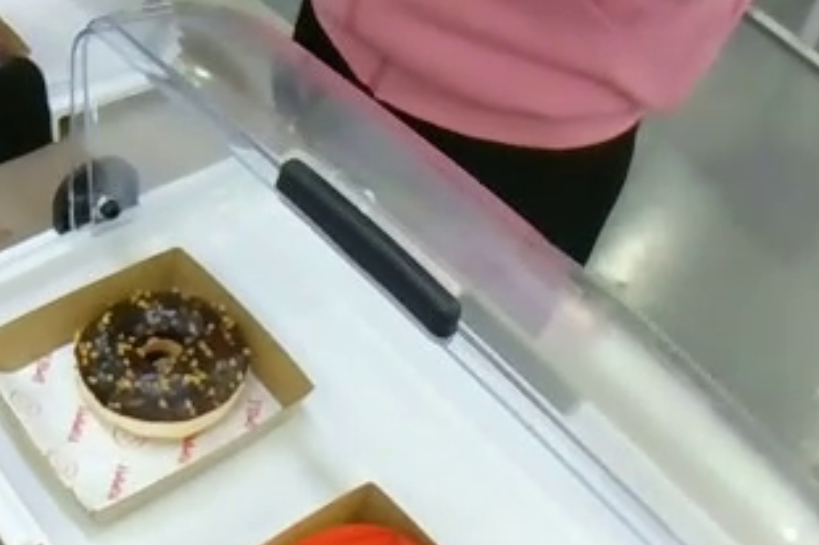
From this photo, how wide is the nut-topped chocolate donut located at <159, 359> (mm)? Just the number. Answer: 92
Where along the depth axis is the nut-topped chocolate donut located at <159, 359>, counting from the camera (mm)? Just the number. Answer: 508
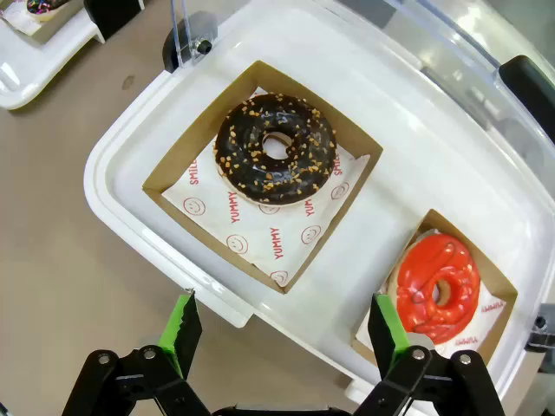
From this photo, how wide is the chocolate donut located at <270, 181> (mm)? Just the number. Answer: 89
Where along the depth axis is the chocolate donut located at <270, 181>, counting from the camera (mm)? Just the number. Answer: 219
